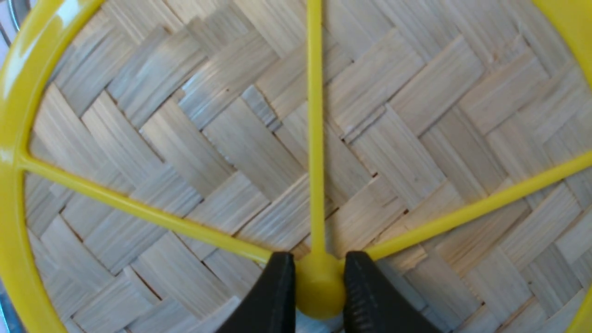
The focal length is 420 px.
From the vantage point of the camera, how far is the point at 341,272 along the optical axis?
116mm

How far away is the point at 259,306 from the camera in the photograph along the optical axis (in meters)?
0.086

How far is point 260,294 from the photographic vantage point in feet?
0.297

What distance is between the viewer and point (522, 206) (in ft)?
0.423

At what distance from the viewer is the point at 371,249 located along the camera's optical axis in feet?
0.412

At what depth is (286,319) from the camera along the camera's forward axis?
93 mm

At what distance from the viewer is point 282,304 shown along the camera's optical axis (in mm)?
88

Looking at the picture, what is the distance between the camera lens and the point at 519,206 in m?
0.129

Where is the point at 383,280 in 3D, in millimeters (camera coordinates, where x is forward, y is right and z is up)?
(97, 18, -24)

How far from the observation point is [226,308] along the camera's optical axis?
12.5 cm
